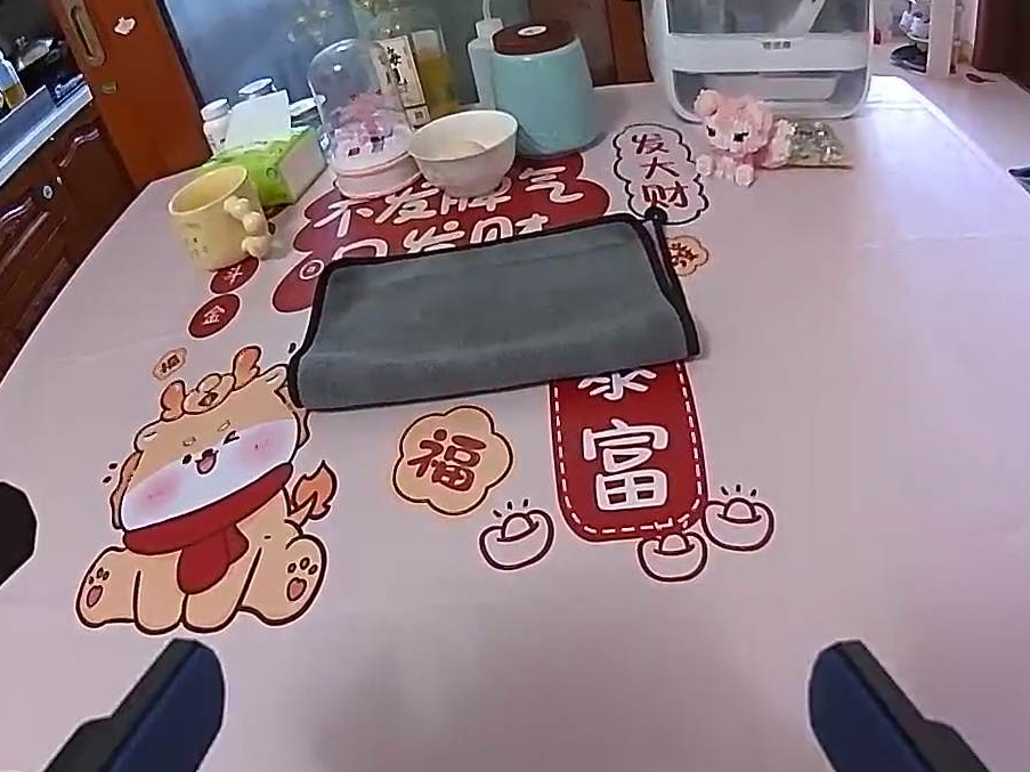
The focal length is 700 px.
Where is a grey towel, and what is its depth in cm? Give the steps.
Pixel: (592, 297)
Edges: (304, 345), (679, 283)
Span in pixels = sqrt((679 - 304)^2 + (345 - 283)^2) = 380 px
Real span: about 29.7 cm
Distance = focal length * real span / span in pixels = 700 * 29.7 / 380 = 54.7 cm
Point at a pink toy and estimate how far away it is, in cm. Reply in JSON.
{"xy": [751, 138], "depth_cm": 59.4}
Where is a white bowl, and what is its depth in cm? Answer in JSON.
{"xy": [465, 153], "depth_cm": 68.3}
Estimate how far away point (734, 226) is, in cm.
58.0
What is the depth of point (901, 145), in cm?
64.2
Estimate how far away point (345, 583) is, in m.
0.41
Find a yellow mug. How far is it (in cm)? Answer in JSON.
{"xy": [218, 220], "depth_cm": 63.7}
